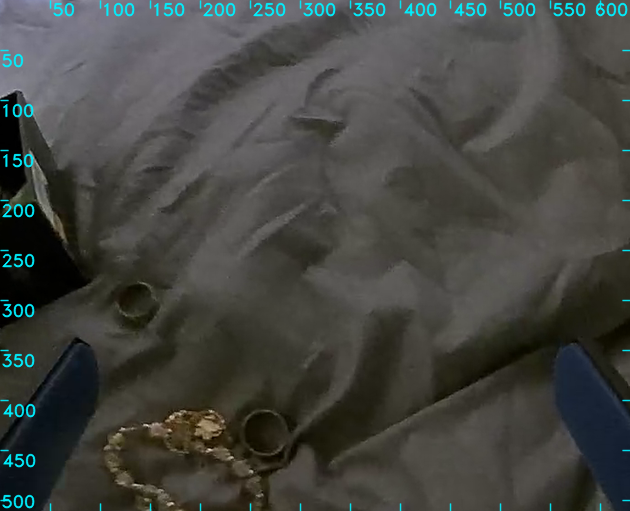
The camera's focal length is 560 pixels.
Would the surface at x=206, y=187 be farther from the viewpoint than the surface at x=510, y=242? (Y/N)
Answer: Y
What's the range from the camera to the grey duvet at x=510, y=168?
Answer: 25.9cm
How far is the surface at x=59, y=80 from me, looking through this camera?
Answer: 39.6cm
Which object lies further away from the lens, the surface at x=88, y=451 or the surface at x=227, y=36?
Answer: the surface at x=227, y=36
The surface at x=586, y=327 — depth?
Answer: 21.6cm
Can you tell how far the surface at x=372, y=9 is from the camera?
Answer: 39.7cm
